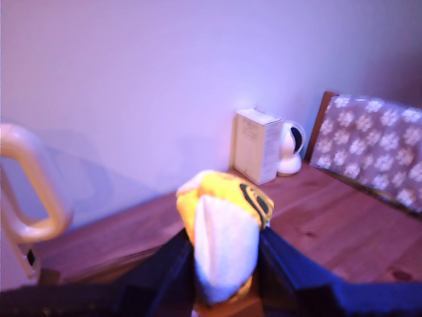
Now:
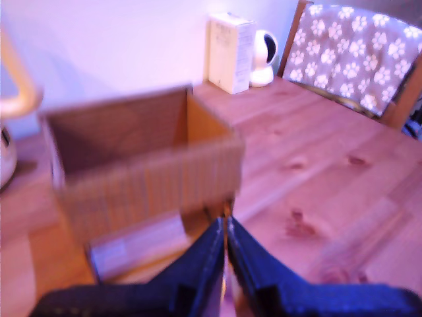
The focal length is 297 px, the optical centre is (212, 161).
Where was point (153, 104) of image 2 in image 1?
hidden
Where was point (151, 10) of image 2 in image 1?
[181, 113]
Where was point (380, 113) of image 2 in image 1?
[419, 211]
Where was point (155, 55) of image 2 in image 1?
[183, 151]
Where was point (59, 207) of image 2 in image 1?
out of view
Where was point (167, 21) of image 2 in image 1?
[196, 120]
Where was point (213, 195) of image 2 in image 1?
out of view
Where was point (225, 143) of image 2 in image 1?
out of view
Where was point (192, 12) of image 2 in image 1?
[220, 110]
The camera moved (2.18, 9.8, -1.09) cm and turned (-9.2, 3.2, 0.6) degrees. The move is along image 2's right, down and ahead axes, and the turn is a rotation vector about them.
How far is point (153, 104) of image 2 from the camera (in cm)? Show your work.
Same point in image 1: hidden, so can't triangulate
Estimated depth ~ 31.1 cm
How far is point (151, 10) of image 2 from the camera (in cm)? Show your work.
Same point in image 1: (181, 113)
Lens distortion: small
Without the rotation = (181, 113) rotated by (9.2, -3.2, -0.6) degrees = (162, 62)
Parallax in y = 62 - 10 = 52 px
Pixels from centre = 62 - 161 = -99 px
Depth = (focal length * move down - pixels from centre * move ahead) / parallax = (297 * 9.8 - (-99) * (-1.09)) / 52 = (2910.6 - 107.91) / 52 = 2802.69 / 52 = 53.9 cm
